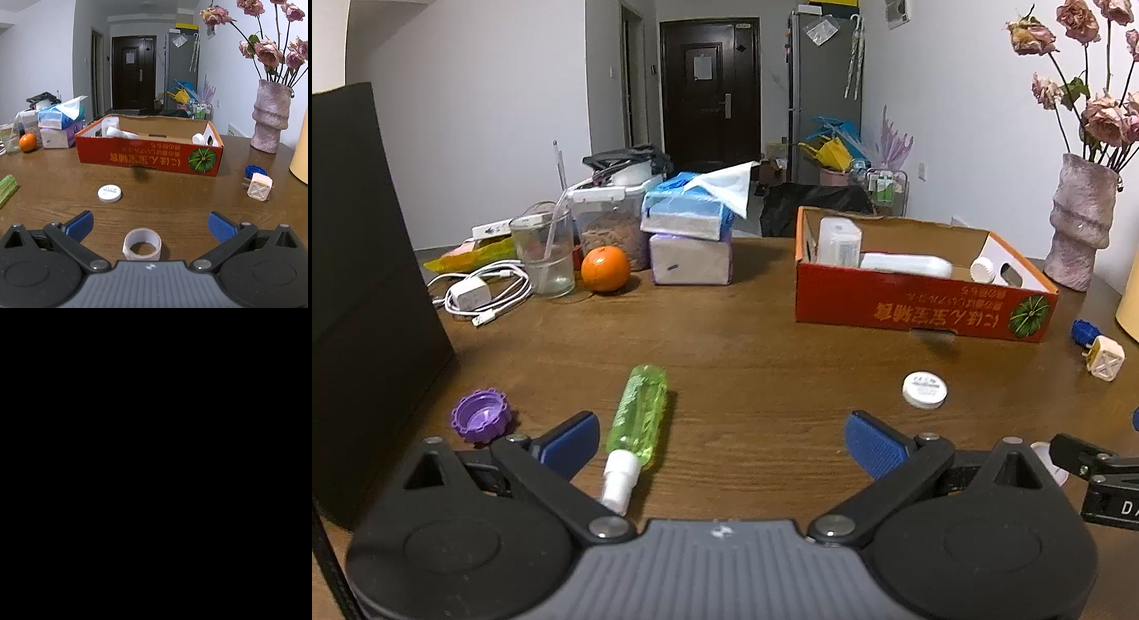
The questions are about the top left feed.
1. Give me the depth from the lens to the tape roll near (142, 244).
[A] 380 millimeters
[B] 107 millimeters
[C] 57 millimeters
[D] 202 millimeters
D
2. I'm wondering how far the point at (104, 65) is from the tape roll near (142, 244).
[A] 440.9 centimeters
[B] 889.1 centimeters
A
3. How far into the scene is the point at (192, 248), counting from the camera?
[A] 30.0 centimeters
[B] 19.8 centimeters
B
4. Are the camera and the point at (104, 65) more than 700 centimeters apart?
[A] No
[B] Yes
A
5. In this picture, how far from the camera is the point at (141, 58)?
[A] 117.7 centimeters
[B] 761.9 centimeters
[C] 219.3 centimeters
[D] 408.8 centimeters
D
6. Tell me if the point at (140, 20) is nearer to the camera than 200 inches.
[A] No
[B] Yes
B
